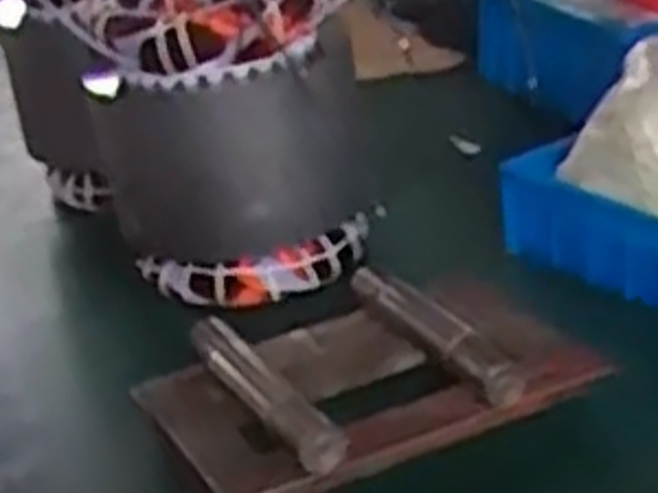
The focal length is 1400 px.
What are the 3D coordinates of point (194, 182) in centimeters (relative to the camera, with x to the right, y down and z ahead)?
(-8.2, -3.8, 84.6)

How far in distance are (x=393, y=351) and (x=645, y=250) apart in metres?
0.148

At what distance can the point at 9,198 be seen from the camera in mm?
1083

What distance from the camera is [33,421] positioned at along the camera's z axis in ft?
2.405

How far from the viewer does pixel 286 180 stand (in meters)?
0.853

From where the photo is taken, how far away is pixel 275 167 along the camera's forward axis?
0.836 meters

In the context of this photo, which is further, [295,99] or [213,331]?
[295,99]

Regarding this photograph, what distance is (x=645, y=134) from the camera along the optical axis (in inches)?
29.84

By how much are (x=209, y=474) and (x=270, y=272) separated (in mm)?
223

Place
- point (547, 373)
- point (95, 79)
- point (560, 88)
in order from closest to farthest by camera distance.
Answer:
point (547, 373), point (95, 79), point (560, 88)

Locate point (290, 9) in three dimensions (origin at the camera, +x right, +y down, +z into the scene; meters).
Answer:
(-0.022, -0.135, 0.806)

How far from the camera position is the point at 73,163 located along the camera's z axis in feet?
3.309

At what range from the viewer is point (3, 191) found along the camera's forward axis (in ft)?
3.543

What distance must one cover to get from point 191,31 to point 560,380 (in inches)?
11.36

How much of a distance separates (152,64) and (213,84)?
0.125 feet

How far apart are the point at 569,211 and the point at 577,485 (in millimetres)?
229

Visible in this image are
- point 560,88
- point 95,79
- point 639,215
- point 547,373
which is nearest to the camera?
point 547,373

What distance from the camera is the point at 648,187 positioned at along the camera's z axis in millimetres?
764

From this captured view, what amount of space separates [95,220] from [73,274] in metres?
0.044

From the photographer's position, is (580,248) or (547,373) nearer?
(547,373)

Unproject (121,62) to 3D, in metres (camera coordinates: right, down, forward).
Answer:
(-0.118, -0.105, 0.802)

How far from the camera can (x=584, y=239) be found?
0.794 m
